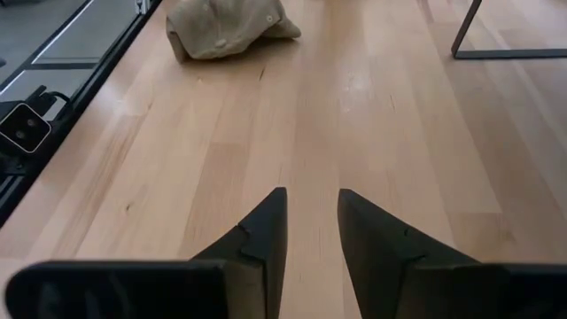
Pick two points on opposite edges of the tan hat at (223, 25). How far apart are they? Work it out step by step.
Actual size ≈ 16.6 cm
Edges: (168, 32), (288, 19)
Size in pixels = √((288 - 168)² + (32 - 19)²) = 121 px
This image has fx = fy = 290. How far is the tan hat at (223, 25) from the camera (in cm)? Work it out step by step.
Distance = focal length · actual size / size in pixels = 290 · 16.6 / 121 = 39.8 cm
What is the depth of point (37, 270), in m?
0.034
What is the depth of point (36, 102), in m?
0.329
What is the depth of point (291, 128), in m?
0.325
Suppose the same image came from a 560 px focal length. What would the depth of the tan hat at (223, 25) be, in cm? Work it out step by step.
Distance = focal length · actual size / size in pixels = 560 · 16.6 / 121 = 76.8 cm
